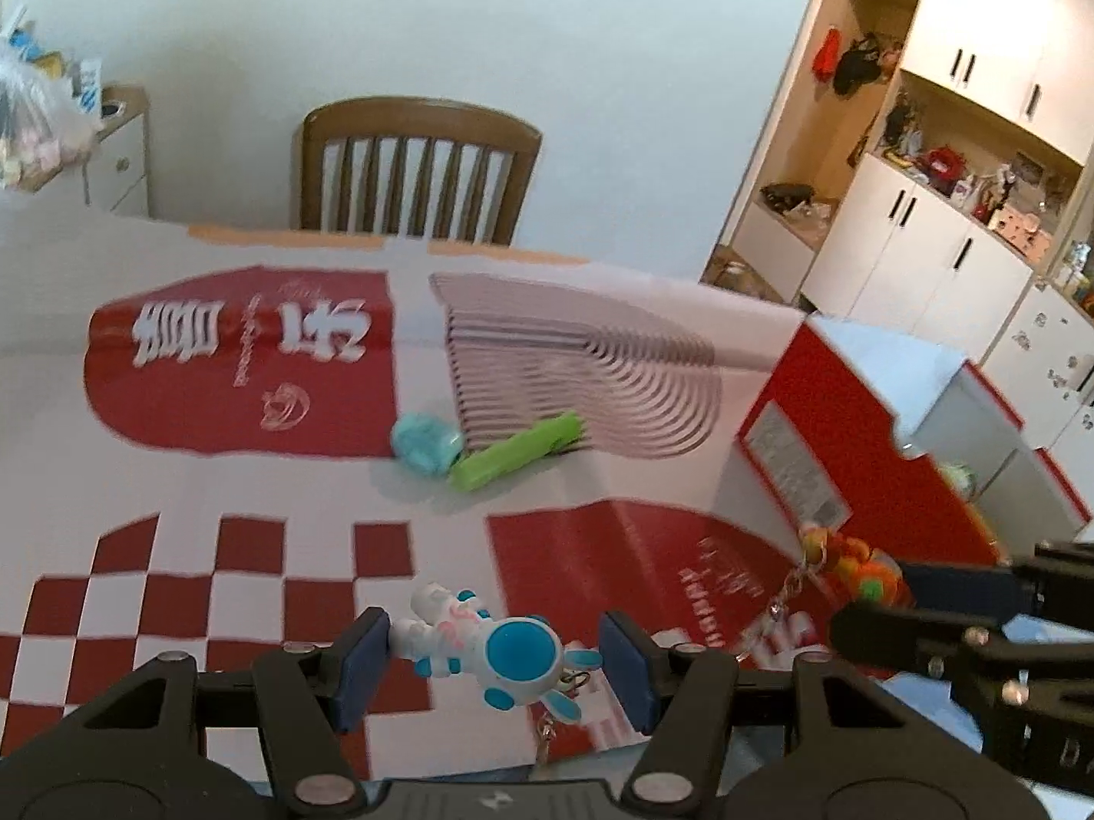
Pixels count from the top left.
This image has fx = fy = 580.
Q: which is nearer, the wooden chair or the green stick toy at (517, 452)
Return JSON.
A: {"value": "green stick toy"}
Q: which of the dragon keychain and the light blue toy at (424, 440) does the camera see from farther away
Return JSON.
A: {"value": "light blue toy"}
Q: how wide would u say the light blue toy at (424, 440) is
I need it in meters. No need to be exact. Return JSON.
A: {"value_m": 0.04}
